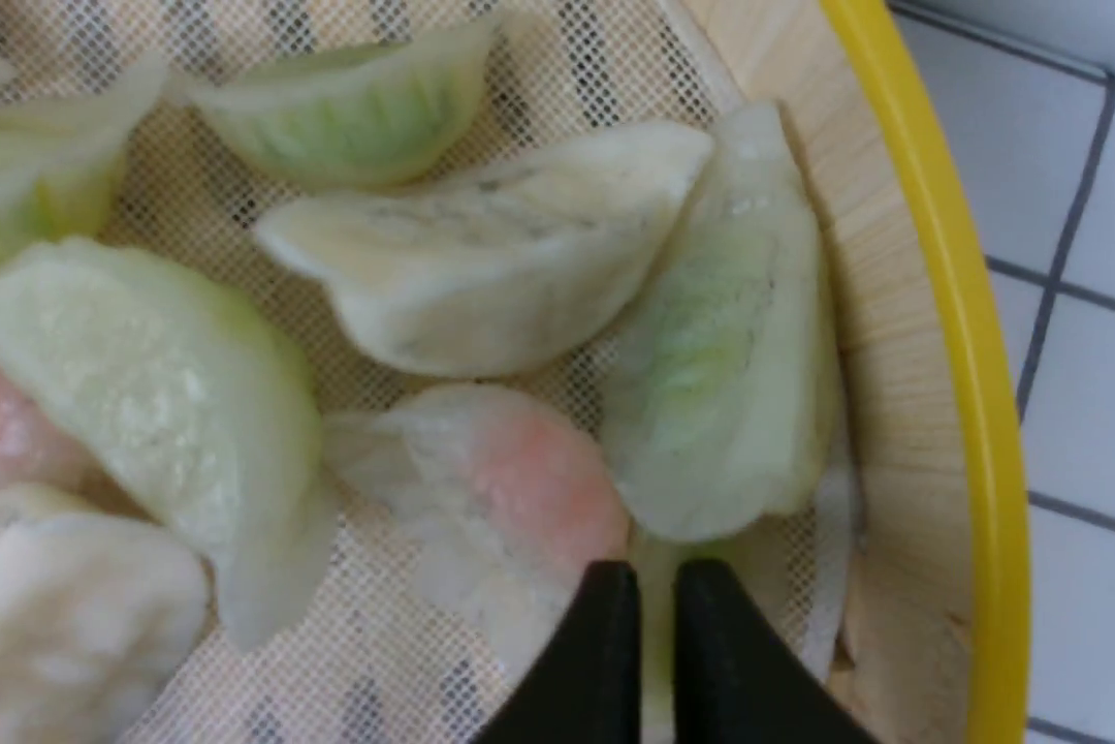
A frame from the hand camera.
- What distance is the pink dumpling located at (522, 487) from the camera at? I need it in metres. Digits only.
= 0.122
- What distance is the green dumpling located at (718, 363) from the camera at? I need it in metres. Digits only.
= 0.119
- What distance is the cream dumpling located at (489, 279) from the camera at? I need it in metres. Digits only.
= 0.111
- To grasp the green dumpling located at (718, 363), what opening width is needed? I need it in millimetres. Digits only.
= 28
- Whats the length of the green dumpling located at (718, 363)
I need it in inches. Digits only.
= 2.2
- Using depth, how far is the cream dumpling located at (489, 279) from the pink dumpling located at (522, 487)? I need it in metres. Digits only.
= 0.028
